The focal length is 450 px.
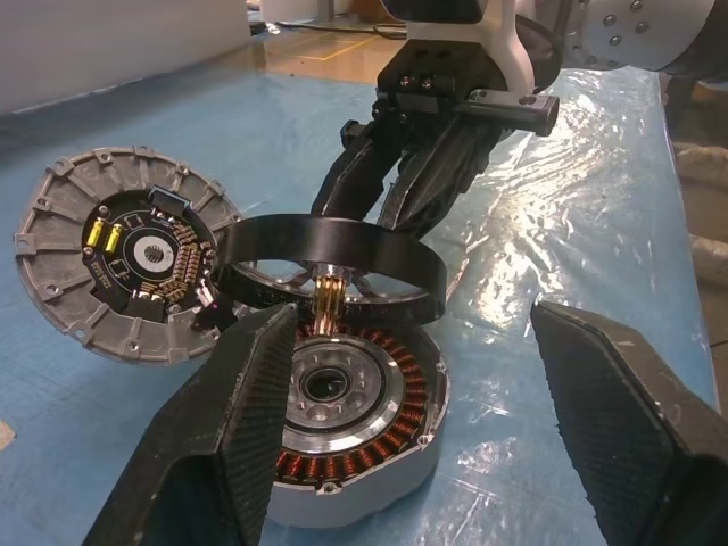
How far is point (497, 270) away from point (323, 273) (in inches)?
5.63

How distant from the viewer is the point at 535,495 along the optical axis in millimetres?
163

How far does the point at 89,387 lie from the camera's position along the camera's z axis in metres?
0.209

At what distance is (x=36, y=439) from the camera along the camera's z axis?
188mm

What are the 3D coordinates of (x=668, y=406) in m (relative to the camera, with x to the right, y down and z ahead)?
(0.044, 0.018, 0.064)

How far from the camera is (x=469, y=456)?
0.176m

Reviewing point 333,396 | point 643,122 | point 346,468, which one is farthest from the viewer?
point 643,122

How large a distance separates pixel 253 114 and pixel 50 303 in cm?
44.4

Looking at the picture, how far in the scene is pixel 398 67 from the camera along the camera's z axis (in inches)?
7.22

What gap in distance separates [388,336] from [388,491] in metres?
0.061

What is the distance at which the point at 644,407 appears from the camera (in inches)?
2.56

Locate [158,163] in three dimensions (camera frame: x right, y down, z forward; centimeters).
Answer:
(-8.8, -5.0, 18.6)

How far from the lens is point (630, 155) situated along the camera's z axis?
1.367 ft

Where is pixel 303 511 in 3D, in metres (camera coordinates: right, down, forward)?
(-0.021, 0.076, 0.147)

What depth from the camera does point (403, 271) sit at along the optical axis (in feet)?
0.485

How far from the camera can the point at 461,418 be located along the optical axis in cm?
19.0

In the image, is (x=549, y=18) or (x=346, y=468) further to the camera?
(x=549, y=18)

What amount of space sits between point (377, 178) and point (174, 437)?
157 mm

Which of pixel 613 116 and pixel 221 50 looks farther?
pixel 221 50

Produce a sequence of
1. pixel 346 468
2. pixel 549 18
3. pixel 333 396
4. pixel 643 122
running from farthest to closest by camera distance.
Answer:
pixel 643 122 > pixel 549 18 > pixel 333 396 > pixel 346 468

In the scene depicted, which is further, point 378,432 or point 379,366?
point 379,366

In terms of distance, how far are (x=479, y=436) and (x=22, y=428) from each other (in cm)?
19.8

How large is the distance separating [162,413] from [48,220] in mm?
125
